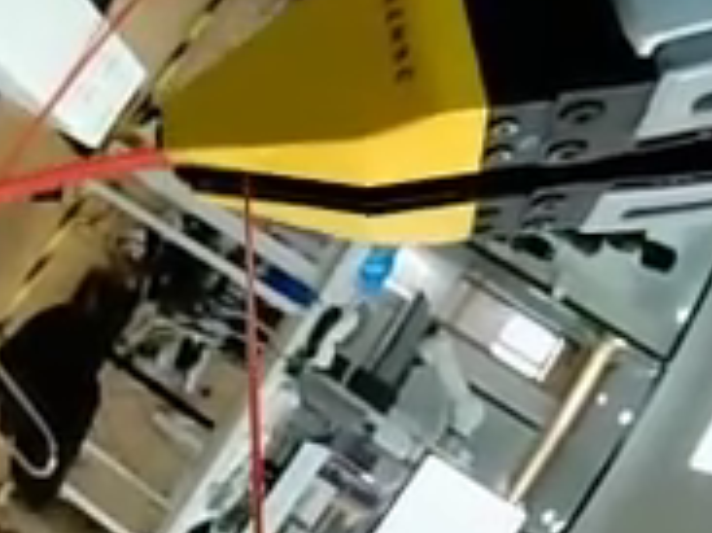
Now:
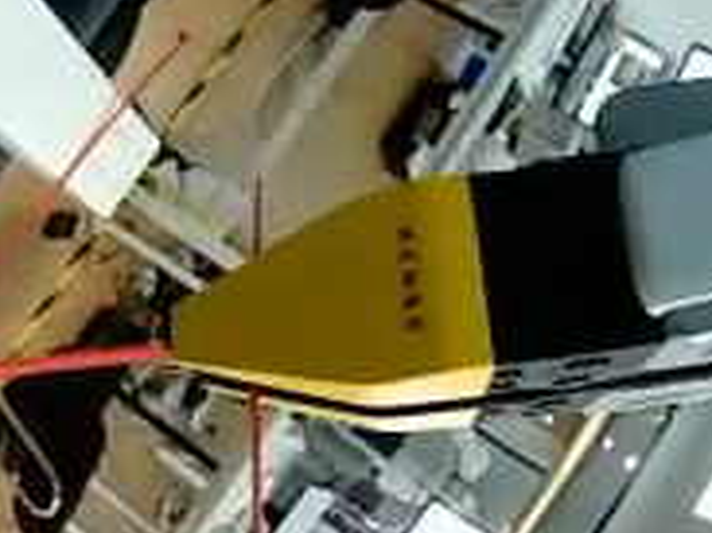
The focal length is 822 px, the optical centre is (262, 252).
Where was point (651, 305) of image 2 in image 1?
[639, 42]
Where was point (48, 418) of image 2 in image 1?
[42, 381]
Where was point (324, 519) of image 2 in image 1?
[321, 474]
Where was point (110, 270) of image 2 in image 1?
[100, 232]
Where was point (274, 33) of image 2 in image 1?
out of view
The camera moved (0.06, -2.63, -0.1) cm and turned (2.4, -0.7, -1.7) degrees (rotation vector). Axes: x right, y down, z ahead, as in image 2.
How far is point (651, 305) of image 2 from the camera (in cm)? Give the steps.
Same point in image 1: (639, 42)
Lens distortion: too large to triangulate
Depth ≈ 8.9 cm
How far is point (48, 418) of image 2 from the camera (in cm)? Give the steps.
Same point in image 1: (42, 381)
Lens distortion: too large to triangulate
Depth ≈ 146.4 cm
